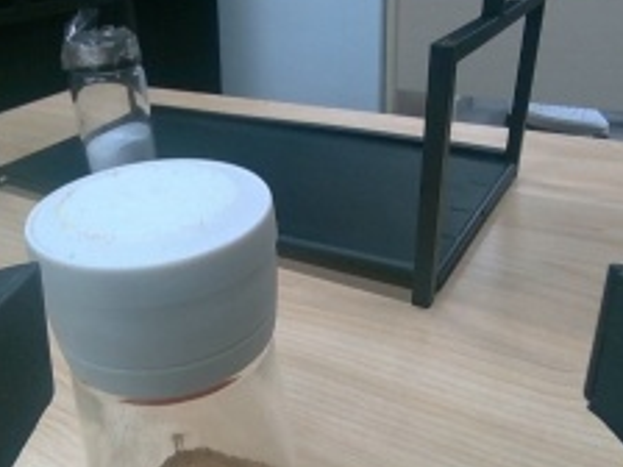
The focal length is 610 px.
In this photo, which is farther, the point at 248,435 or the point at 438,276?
the point at 438,276

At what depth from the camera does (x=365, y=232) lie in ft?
1.426

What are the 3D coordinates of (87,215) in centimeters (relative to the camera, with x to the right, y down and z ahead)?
(-4.9, -0.4, 13.0)

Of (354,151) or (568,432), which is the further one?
(354,151)

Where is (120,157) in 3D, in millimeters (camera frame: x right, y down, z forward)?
(-166, -67, 519)

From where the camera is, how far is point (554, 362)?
332mm

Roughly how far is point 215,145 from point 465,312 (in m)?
0.336

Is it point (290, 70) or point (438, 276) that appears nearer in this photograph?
point (438, 276)

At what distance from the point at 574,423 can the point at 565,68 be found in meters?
1.570

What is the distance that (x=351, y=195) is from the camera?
491mm

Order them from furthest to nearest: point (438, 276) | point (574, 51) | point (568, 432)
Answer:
point (574, 51) → point (438, 276) → point (568, 432)

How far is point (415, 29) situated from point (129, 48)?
1504 millimetres

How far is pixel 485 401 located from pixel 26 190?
0.462m

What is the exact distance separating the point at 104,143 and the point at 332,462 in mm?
354

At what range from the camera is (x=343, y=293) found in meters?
0.394

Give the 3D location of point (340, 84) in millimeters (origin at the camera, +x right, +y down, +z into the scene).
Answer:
(91, -485, 2002)

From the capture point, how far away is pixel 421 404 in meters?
0.304

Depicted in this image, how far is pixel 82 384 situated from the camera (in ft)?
0.456

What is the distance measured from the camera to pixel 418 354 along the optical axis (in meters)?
0.339

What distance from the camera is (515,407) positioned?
302mm

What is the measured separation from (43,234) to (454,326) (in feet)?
0.923

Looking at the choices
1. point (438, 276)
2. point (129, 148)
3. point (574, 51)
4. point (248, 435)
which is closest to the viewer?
point (248, 435)

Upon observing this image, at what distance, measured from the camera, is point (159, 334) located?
12.3 centimetres
